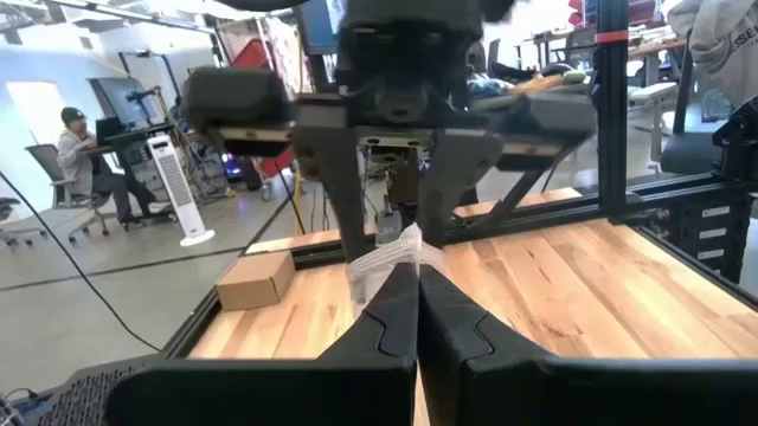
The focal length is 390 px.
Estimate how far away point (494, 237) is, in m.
0.714
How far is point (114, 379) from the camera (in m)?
0.790
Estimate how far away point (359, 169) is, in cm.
17.2
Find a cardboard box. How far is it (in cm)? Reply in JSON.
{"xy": [254, 283], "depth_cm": 63.9}
